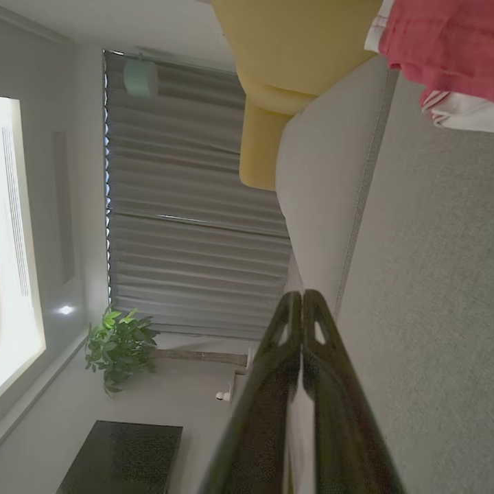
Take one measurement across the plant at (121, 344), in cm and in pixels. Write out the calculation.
Real size ≈ 69.7 cm
Edge pixels: (85, 366), (150, 328)
Size in the image = √((150 - 85)² + (366 - 328)²) = 75 px
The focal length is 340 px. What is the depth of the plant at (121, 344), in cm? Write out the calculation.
Depth = focal length · real size / size in the image = 340 · 69.7 / 75 = 316.0 cm
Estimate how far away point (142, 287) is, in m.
3.948
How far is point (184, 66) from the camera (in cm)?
315.9
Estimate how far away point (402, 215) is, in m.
0.284
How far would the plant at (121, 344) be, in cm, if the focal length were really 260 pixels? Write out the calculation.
Depth = focal length · real size / size in the image = 260 · 69.7 / 75 = 241.6 cm
